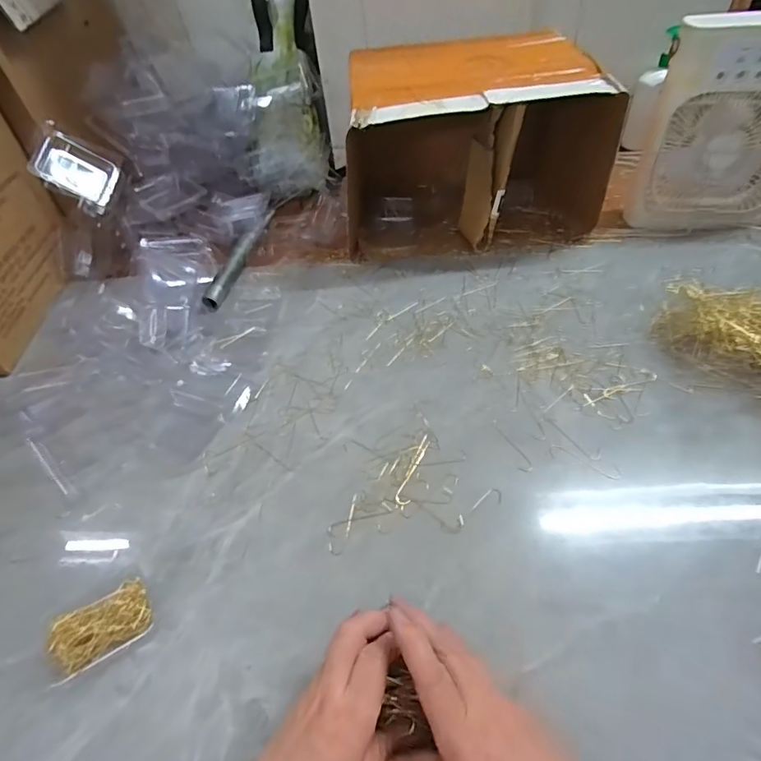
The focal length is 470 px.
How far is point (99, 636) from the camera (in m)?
0.343
